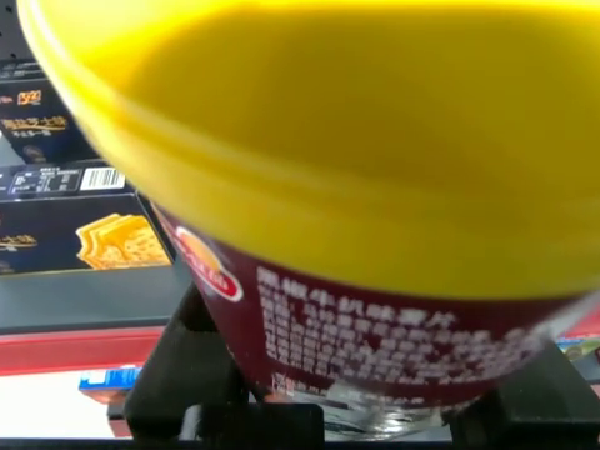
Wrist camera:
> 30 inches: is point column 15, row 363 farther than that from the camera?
no
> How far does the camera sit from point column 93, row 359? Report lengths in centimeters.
35.4 centimeters
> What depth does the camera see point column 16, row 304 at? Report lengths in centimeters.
34.7 centimeters
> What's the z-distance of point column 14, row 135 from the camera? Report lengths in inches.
16.0 inches
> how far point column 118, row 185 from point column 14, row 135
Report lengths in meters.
0.204 meters
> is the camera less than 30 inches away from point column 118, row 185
yes
